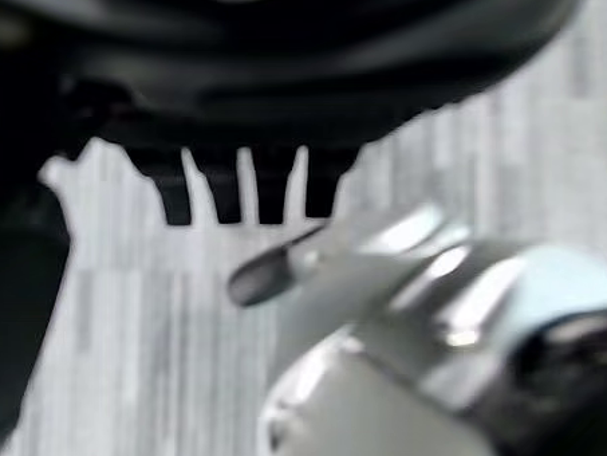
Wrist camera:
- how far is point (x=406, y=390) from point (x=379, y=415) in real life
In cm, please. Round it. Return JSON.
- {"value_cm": 1}
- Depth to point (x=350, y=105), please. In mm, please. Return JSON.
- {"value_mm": 63}
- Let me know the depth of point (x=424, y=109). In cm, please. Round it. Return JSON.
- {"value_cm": 7}
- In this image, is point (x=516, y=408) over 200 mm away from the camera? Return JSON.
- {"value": false}
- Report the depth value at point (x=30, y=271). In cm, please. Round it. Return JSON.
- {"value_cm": 6}
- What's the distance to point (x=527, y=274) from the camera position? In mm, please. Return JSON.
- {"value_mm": 113}
